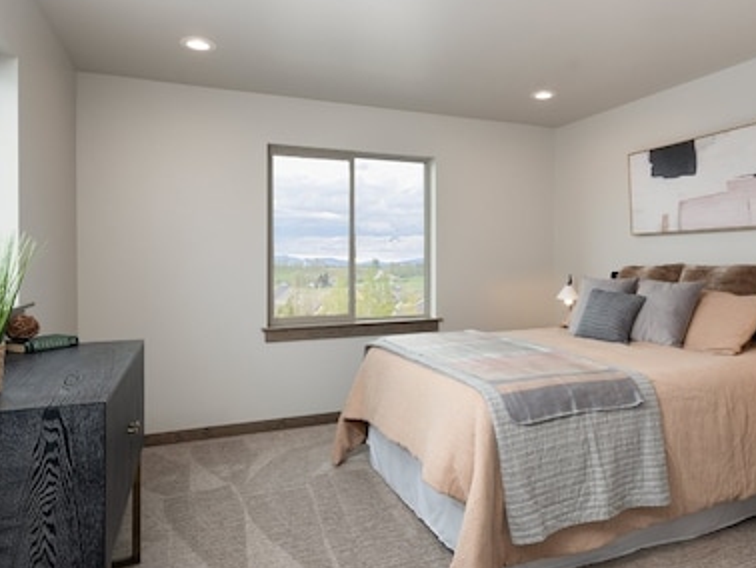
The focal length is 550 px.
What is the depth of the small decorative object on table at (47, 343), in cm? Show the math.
Opposite edges: (6, 348), (78, 339)
Actual span ≈ 27.0 cm
Apparent span = √((78 − 6)² + (348 − 339)²) = 73 px
Distance from the camera = focal length × actual span ÷ apparent span = 550 × 27.0 ÷ 73 = 203.4 cm
